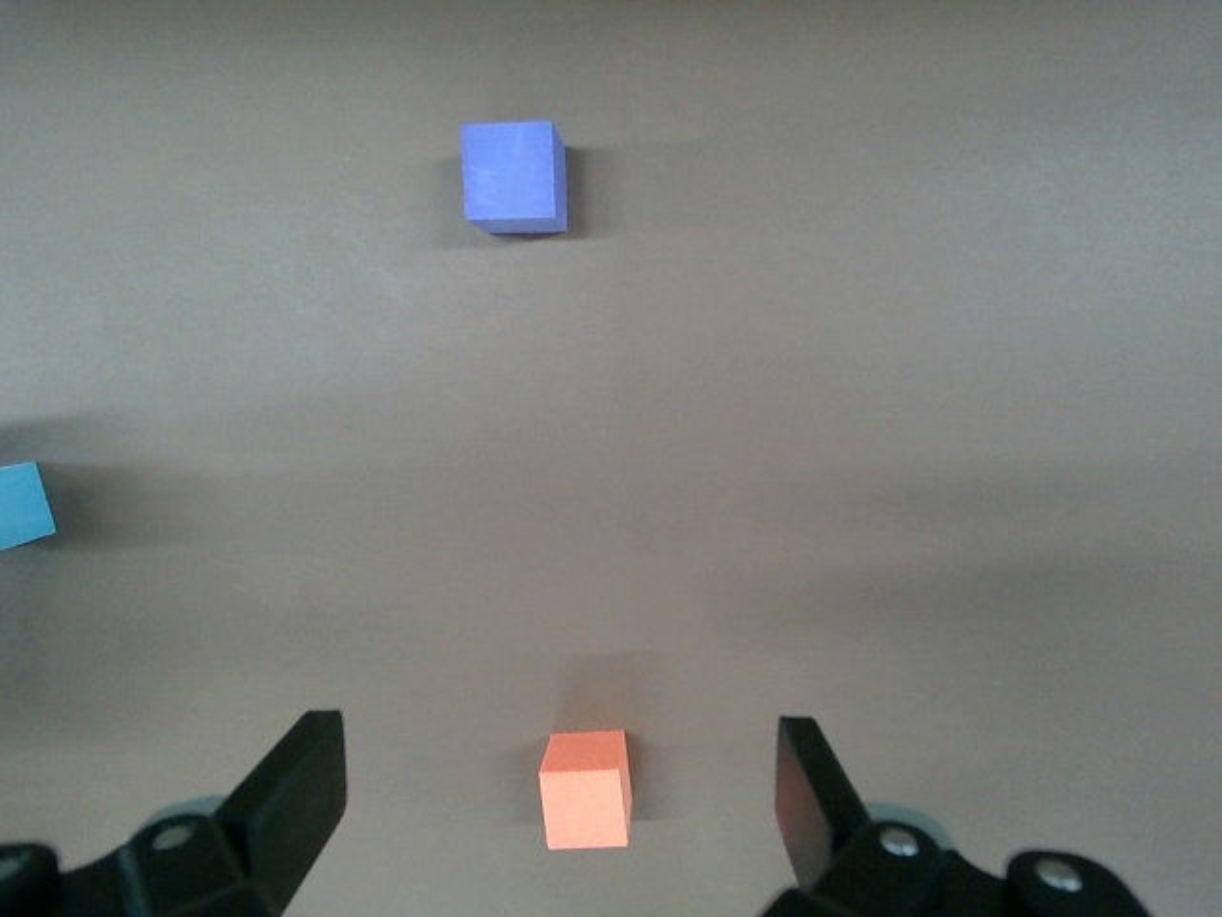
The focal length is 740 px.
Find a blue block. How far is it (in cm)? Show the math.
Position in the image: (27, 520)
Endpoints: (7, 466), (29, 541)
Size in the image = √((29 − 7)² + (541 − 466)²) = 78 px
Real size ≈ 6.0 cm
Distance from the camera = focal length × real size ÷ size in the image = 740 × 6.0 ÷ 78 = 56.9 cm
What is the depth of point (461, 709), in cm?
60.0
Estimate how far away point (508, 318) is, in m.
0.547
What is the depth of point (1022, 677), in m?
0.567
